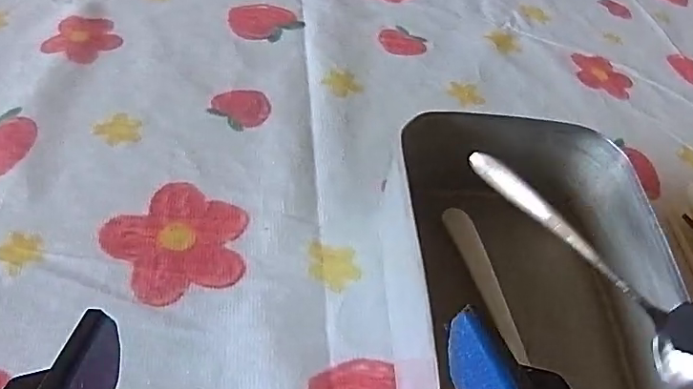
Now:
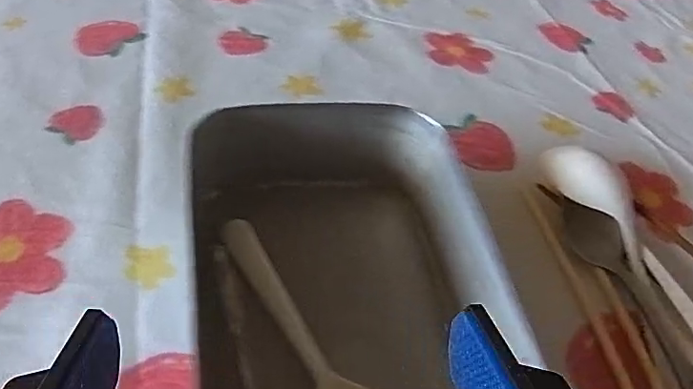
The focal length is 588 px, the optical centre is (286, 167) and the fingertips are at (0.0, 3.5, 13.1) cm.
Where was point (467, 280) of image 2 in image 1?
[649, 305]
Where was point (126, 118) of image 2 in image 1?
[294, 108]
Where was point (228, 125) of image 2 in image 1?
[430, 128]
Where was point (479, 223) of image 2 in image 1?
[663, 251]
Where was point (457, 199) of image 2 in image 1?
[640, 225]
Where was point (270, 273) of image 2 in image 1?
[494, 279]
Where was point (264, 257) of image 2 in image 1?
[489, 262]
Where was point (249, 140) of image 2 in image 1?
[446, 146]
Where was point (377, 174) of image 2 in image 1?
[554, 192]
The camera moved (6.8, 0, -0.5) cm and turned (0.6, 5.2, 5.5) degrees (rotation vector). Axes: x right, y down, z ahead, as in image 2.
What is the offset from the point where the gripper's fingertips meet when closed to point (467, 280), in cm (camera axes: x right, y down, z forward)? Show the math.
Match in image 1: (649, 305)
Lens distortion: too large to triangulate
Estimated depth: about 25.2 cm
Right of the camera: about 8.1 cm
Down from the camera: about 5.1 cm
Offset = (right, down, depth) - fingertips = (8.1, 5.1, 25.2) - (0.0, 3.5, 13.1) = (8.1, 1.6, 12.1) cm
If I closed now, would that point be between the fingertips? no
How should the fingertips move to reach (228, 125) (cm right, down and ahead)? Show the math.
Match in image 1: (430, 128)
Lens distortion: small
Corrected for the turn = (430, 128) rotated by (-0.6, -5.2, -5.5) degrees = (371, 124)
Disparity in x = 371 - 228 = 143 px
Pixels from centre = 371 - 286 = 85 px
Depth = (focal length * move right - pixels from centre * move ahead) / disparity = (588 * 6.8 - 85 * (-0.5)) / 143 = (3998.4 - (-42.5)) / 143 = 4040.9 / 143 = 28.3 cm
Right of the camera = (x - centre x) * depth / focal length = (228 - 286) * 28.3 / 588 = -2.8 cm
Down from the camera = (y - centre y) * depth / focal length = (125 - 167) * 28.3 / 588 = -2.0 cm
Offset = (right, down, depth) - fingertips = (-2.8, -2.0, 28.3) - (0.0, 3.5, 13.1) = (-2.8, -5.5, 15.2) cm
If I closed now, would that point be between the fingertips? no
